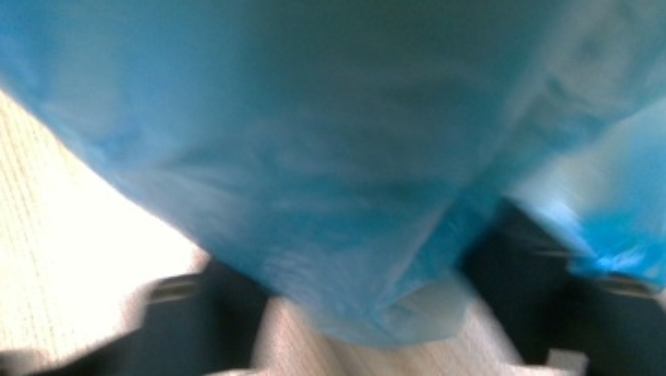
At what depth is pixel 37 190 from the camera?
0.515 ft

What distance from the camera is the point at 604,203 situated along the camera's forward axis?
0.13m

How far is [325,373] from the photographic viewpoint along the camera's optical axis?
0.12 meters

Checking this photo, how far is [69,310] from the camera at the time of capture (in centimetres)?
13.3

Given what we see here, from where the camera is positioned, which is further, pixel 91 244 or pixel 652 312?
pixel 91 244

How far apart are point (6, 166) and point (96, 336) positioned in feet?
0.29

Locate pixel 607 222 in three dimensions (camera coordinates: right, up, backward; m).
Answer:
(0.087, -0.011, -0.125)

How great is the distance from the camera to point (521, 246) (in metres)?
0.07

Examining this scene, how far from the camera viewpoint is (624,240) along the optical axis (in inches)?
4.71

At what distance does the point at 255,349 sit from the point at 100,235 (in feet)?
0.32

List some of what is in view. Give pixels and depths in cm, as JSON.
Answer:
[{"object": "blue bag", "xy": [388, 303], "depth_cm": 10.5}]

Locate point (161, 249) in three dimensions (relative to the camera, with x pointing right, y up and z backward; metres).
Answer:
(-0.061, -0.022, -0.142)

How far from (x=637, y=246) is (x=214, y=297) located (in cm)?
12.1

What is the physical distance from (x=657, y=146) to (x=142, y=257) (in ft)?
0.62

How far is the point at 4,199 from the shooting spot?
0.15 metres

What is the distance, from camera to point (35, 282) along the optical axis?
13.7 cm

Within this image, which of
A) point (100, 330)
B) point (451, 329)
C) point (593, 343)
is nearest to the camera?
point (593, 343)

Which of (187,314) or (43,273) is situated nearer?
(187,314)
